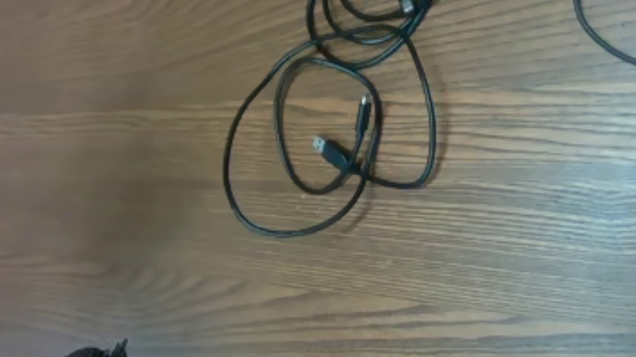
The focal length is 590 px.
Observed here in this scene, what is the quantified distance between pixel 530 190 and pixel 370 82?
0.159 metres

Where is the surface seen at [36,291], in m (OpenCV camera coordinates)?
(-0.314, 0.128, 0.726)

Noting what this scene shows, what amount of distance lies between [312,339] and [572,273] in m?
0.226

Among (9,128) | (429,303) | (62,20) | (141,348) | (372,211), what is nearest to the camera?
(429,303)

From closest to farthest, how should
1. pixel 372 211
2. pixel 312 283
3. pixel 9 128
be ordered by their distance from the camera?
pixel 372 211
pixel 312 283
pixel 9 128

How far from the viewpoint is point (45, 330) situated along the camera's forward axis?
2.341 ft

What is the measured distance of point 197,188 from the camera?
586mm

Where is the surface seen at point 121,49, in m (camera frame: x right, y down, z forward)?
(-0.204, -0.138, 0.660)

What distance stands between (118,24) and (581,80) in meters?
0.495

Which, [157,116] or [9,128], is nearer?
[157,116]

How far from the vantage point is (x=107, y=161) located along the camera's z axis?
2.182 ft

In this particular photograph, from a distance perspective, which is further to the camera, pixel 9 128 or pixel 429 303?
pixel 9 128

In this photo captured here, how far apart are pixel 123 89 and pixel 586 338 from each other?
516mm

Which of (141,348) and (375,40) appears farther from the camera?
(141,348)

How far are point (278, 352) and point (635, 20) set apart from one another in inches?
15.33

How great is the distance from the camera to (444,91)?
0.439 meters

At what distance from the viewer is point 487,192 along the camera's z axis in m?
0.416

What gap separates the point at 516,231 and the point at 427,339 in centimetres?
10.9

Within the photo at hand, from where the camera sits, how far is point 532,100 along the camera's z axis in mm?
398

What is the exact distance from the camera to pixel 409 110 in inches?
17.96

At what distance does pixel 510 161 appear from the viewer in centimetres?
40.7

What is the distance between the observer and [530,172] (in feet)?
1.305

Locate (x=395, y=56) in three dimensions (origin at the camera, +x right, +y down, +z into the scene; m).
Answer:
(0.063, -0.098, 0.466)
